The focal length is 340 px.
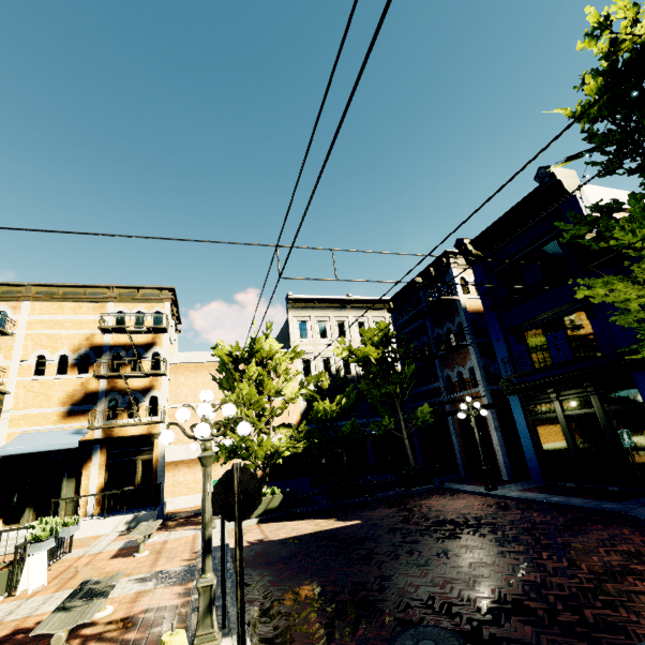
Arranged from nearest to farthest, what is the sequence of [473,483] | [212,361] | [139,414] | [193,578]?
[193,578], [473,483], [139,414], [212,361]

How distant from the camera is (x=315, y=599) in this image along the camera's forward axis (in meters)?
6.40

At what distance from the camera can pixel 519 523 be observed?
9512mm

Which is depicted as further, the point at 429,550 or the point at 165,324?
the point at 165,324

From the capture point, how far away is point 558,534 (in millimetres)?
8299

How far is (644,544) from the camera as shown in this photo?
708cm

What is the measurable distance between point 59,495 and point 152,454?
4.69 meters

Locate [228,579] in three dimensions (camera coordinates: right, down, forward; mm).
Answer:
(-2044, 5605, 7505)

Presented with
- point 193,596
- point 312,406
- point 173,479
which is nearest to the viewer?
point 193,596

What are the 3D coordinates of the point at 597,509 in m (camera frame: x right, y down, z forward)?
(7.60, 5.18, 9.50)

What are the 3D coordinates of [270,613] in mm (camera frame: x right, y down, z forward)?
(-917, 5141, 6077)

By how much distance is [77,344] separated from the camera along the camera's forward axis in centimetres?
1868

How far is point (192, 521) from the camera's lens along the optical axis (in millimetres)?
14911

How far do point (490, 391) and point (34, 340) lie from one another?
23795 mm

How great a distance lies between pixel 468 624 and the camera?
5034 mm

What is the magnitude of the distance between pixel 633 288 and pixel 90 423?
865 inches

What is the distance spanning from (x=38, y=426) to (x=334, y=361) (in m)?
17.9

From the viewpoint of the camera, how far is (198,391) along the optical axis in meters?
22.0

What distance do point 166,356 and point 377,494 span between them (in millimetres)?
13502

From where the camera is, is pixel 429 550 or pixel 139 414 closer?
pixel 429 550

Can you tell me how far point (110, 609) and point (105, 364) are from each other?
14595 millimetres

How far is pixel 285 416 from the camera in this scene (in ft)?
75.6

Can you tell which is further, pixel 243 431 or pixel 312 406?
pixel 312 406
